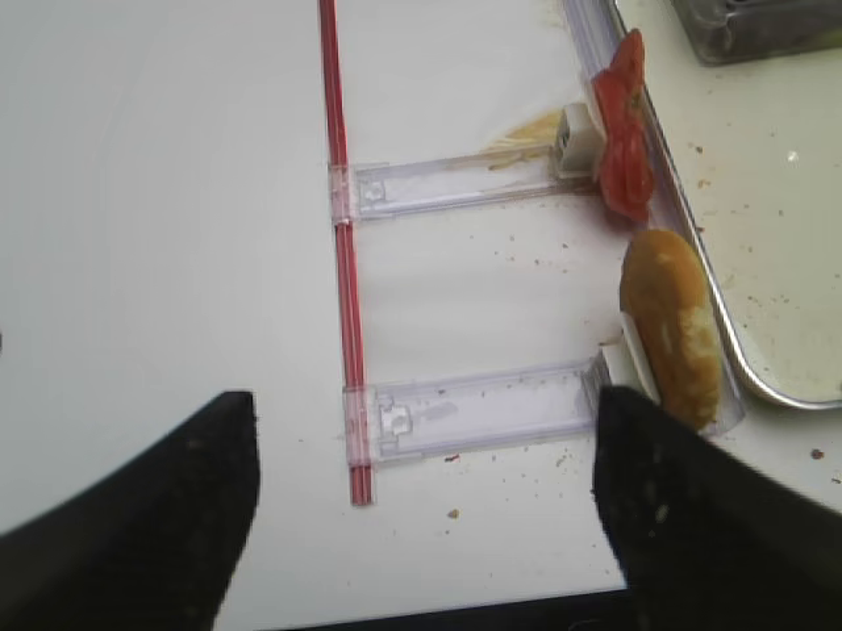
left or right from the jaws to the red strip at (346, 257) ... left
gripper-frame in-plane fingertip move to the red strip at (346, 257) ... left: 0.041 m; down: 0.048 m
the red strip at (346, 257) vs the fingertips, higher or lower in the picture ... higher
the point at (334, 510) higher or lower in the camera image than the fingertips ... lower
